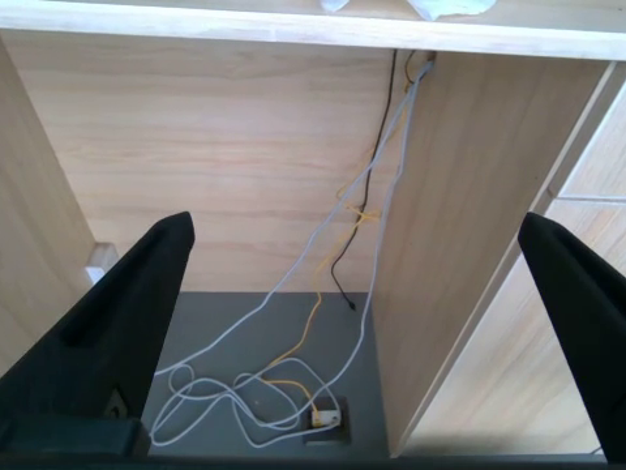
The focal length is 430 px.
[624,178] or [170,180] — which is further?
[170,180]

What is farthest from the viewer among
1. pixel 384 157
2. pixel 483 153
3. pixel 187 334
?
pixel 187 334

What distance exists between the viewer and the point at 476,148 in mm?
550

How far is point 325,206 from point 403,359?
382mm

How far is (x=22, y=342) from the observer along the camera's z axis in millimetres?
833

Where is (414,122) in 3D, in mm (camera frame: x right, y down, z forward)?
(188, -208, 815)

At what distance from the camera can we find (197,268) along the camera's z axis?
1191mm

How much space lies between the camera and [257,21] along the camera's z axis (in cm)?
27.1

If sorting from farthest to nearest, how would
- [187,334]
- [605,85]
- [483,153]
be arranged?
1. [187,334]
2. [483,153]
3. [605,85]

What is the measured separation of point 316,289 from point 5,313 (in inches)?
28.11

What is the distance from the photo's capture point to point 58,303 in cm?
93.6

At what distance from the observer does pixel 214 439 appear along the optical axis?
1002 mm

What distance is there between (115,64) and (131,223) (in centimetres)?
40.0

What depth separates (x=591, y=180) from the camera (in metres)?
0.360

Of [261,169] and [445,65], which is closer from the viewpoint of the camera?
[445,65]

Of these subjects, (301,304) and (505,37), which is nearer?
(505,37)

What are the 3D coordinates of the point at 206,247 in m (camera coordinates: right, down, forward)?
(-0.270, 0.034, 1.131)

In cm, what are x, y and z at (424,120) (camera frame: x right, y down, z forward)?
(19.2, -19.5, 75.3)

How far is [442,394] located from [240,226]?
60.9 cm

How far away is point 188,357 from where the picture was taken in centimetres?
112.2

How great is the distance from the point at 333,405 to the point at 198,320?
0.422 meters

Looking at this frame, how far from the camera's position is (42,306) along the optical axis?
884mm

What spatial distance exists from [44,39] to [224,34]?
66.9 cm
